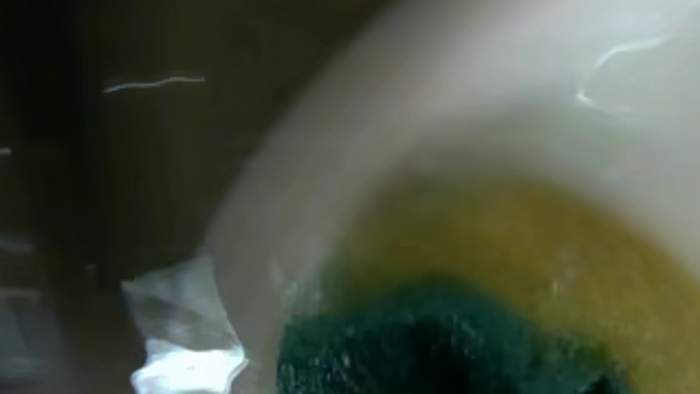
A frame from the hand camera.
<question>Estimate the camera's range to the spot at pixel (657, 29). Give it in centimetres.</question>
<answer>7.9</answer>
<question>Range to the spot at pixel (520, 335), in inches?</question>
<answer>3.7</answer>
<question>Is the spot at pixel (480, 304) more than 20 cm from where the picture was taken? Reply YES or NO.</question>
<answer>NO</answer>
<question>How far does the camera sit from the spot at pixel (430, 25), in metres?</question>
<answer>0.084</answer>
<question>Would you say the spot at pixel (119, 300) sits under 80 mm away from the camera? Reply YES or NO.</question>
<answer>NO</answer>
